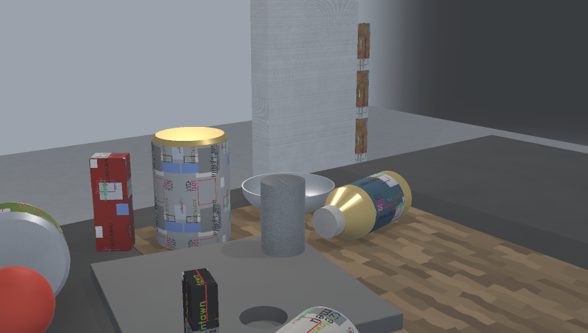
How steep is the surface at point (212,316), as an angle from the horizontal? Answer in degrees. 90°.
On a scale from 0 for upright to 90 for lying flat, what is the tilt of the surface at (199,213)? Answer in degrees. 0°.
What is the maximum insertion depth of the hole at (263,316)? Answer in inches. 0.5 inches.
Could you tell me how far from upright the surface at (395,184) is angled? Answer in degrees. 48°.
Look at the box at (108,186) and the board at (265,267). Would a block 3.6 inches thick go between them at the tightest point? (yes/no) No.
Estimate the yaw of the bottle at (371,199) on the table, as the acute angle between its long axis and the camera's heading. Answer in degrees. 39°.
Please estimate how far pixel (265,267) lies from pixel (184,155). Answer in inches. 5.1 inches.
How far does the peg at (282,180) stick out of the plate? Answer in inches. 2.6 inches.
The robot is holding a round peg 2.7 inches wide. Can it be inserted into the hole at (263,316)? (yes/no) No.
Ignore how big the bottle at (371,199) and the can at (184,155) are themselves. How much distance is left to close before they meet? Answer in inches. 3.2 inches.
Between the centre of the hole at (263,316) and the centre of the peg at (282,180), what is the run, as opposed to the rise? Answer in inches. 5.2 inches.
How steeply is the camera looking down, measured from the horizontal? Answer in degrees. 15°.
